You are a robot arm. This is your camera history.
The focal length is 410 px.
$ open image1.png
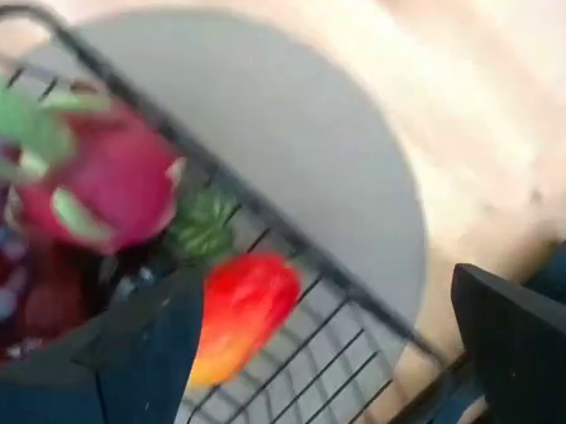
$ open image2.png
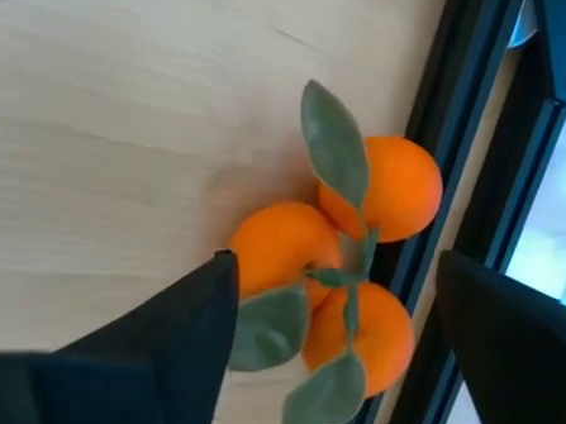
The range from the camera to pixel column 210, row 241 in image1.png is 30.5 cm.
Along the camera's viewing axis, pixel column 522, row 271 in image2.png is 24.7 cm out.
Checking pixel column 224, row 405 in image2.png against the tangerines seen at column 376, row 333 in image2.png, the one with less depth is the tangerines seen at column 376, row 333 in image2.png.
